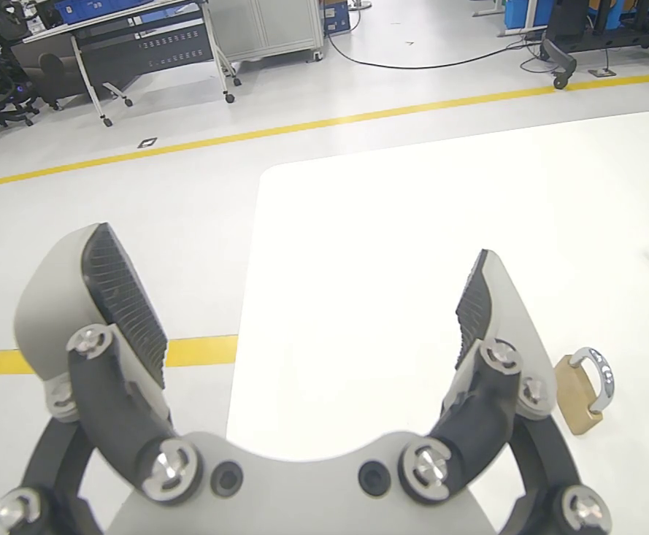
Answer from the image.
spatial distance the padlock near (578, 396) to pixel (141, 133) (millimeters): 2921
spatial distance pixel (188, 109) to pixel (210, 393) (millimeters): 2359
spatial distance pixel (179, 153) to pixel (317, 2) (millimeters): 1794
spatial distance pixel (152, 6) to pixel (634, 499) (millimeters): 2954
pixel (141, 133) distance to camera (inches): 97
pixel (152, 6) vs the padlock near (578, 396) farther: pixel (152, 6)
